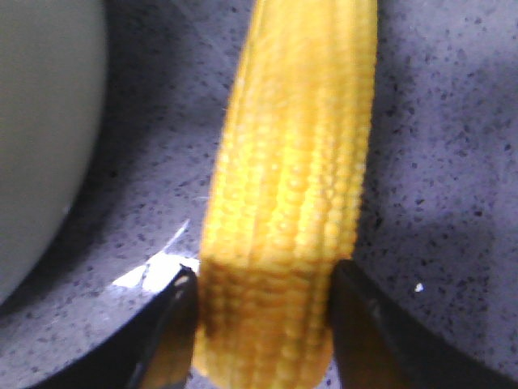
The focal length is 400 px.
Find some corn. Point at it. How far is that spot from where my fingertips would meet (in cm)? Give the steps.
Where the fingertips would meet: at (264, 293), depth ≈ 11.7 cm
Corn: at (281, 219), depth ≈ 11.4 cm
Ahead = object depth − fingertip depth = 11.4 − 11.7 = -0.3 cm
Right of the fingertips ≈ 0.5 cm
Down from the fingertips ≈ -2.2 cm
Straight-line distance = √(ahead² + right² + down²) = √((-0.3)² + 0.5² + (-2.2)²) = 2.3 cm
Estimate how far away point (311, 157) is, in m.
0.117
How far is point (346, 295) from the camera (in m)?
0.097
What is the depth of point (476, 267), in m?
0.148
